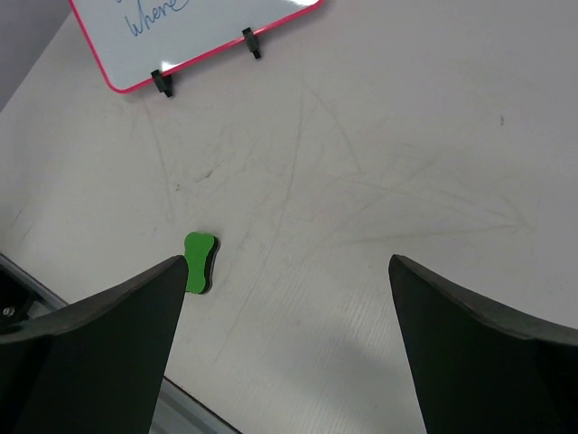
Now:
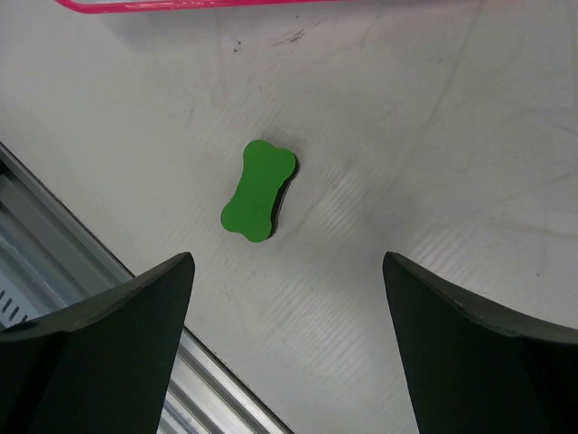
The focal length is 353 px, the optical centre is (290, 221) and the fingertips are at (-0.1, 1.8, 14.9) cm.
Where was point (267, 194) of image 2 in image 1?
[200, 262]
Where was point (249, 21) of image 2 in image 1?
[182, 172]
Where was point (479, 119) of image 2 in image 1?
[312, 190]
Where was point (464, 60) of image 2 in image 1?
[297, 162]
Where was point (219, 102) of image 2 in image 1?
[170, 219]
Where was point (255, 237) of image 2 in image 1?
[196, 290]
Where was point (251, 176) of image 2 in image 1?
[190, 254]
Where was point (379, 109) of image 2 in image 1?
[259, 199]
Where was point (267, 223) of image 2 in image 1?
[202, 279]
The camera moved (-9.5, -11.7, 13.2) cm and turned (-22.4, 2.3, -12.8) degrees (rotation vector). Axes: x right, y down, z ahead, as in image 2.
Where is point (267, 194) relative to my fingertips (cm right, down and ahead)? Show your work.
Match in image 1: (200, 262)
Lens distortion: small
Without the rotation = (200, 262) rotated by (22.4, -2.3, 12.8) degrees = (189, 98)
Parallax in y = 98 - 194 = -96 px
Pixels from centre = 98 - 221 = -123 px
Depth = (focal length * move down - pixels from centre * move ahead) / parallax = (353 * (-11.7) - (-123) * 13.2) / (-96) = (-4130.1 - (-1623.6)) / (-96) = -2506.5 / (-96) = 26.1 cm
Right of the camera = (x - centre x) * depth / focal length = (267 - 290) * 26.1 / 353 = -1.7 cm
Down from the camera = (y - centre y) * depth / focal length = (194 - 221) * 26.1 / 353 = -2.0 cm
From the fingertips = (right, down, depth) - fingertips = (-1.7, -2.0, 26.1) - (-0.1, 1.8, 14.9) = (-1.6, -3.8, 11.2) cm
Between the fingers? no
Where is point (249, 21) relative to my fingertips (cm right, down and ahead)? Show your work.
Match in image 1: (182, 172)
Lens distortion: small
Without the rotation = (182, 172) rotated by (22.4, -2.3, 12.8) degrees = (180, -17)
Parallax in x = 180 - 249 = -69 px
Pixels from centre = 180 - 290 = -110 px
Depth = (focal length * move right - pixels from centre * move ahead) / parallax = (353 * (-9.5) - (-110) * 13.2) / (-69) = (-3353.5 - (-1452)) / (-69) = -1901.5 / (-69) = 27.6 cm
Right of the camera ≈ -3.2 cm
Down from the camera ≈ -15.9 cm
From the fingertips = (right, down, depth) - fingertips = (-3.2, -15.9, 27.6) - (-0.1, 1.8, 14.9) = (-3.1, -17.7, 12.7) cm
Between the fingers? no
